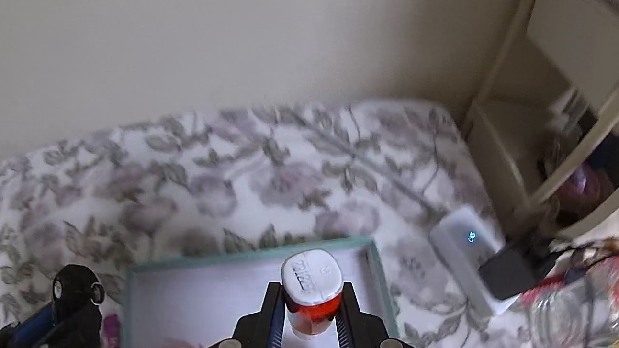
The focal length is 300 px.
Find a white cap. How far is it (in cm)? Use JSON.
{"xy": [313, 278], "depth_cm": 10.3}
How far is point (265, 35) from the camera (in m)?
0.31
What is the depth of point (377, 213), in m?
0.30
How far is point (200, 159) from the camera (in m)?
0.33
